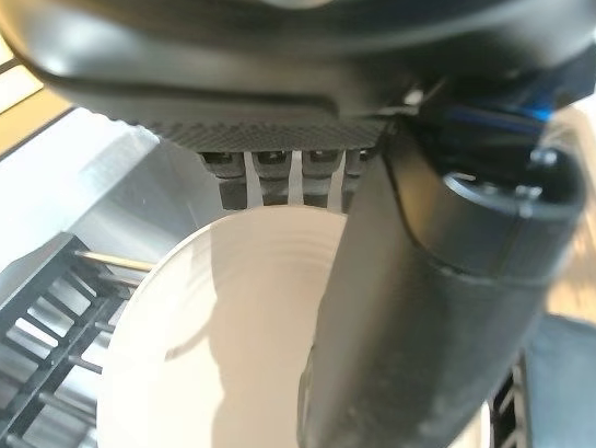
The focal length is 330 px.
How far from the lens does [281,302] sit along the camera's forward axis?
177 millimetres

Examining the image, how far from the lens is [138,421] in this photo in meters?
0.168

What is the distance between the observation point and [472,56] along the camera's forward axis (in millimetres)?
48

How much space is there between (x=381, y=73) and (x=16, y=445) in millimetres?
346

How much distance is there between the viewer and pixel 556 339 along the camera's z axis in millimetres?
127

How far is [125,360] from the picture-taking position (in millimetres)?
172

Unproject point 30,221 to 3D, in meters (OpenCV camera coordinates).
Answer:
(-0.238, -0.001, 0.301)

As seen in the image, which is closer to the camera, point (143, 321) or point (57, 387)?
point (143, 321)

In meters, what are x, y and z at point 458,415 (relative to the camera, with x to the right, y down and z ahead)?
(0.029, 0.035, 0.058)

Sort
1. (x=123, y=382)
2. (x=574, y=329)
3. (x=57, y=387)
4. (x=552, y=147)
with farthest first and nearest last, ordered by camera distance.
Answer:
1. (x=57, y=387)
2. (x=123, y=382)
3. (x=574, y=329)
4. (x=552, y=147)

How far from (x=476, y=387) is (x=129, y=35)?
0.254 feet

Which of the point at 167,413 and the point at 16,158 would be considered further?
the point at 16,158

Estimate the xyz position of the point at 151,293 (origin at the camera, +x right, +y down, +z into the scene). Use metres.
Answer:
(-0.078, 0.037, 0.176)

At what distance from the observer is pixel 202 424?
17.2 centimetres

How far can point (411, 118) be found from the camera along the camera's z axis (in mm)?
51

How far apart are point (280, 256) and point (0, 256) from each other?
262 mm

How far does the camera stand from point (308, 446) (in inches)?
2.93

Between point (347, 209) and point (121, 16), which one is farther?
point (347, 209)

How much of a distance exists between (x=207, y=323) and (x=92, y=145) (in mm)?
279

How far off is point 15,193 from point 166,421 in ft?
0.896

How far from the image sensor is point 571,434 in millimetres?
105

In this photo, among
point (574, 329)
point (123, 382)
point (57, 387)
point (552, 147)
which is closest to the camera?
point (552, 147)

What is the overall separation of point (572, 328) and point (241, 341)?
0.151 metres
